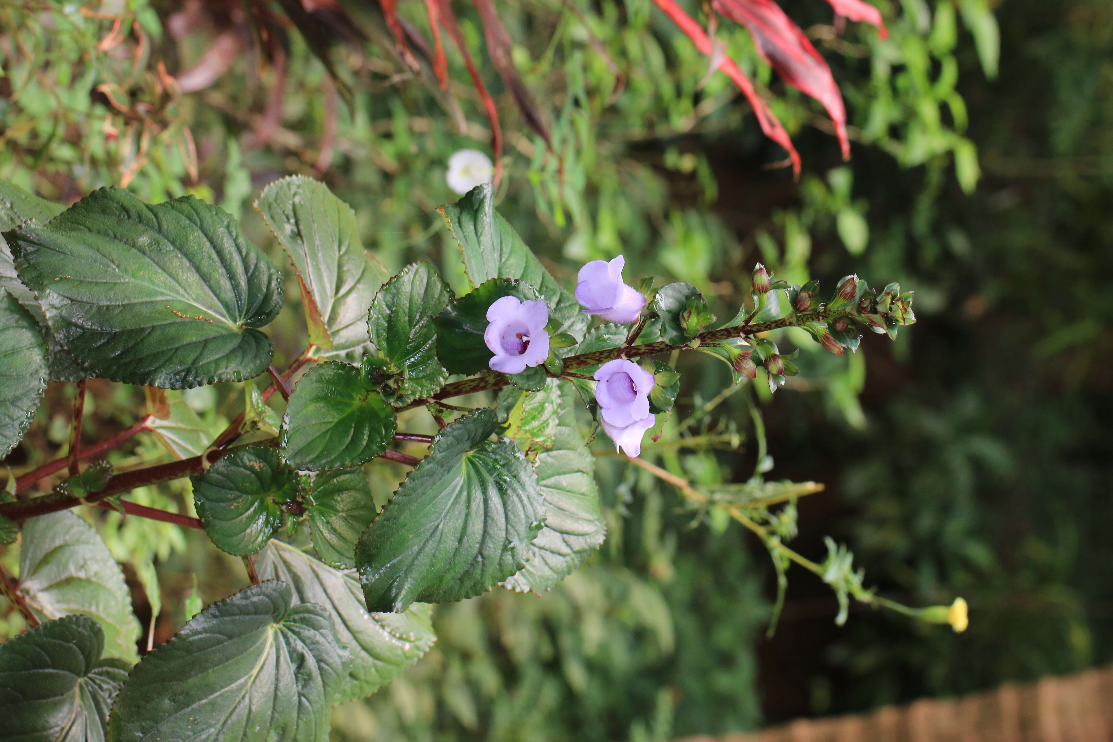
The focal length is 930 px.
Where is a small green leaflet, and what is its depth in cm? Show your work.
Pixel: (153, 289)
Opposite edges: (8, 243), (266, 323)
Size in the image = √((266 − 8)² + (323 − 243)²) = 270 px
Real size ≈ 9.8 cm
Depth = focal length × real size / size in the image = 930 × 9.8 / 270 = 33.8 cm
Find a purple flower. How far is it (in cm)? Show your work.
Pixel: (624, 403)
Opposite edges: (619, 359), (631, 455)
Size in the image = √((631 − 619)² + (455 − 359)²) = 97 px
Real size ≈ 3.2 cm
Depth = focal length × real size / size in the image = 930 × 3.2 / 97 = 30.7 cm
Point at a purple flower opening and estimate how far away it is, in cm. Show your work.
Pixel: (516, 334)
Opposite edges: (514, 373), (519, 300)
Size in the image = √((519 − 514)² + (373 − 300)²) = 73 px
Real size ≈ 2.3 cm
Depth = focal length × real size / size in the image = 930 × 2.3 / 73 = 29.3 cm
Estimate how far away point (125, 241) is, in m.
0.341
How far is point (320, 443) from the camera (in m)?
0.319
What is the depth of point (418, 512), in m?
0.310
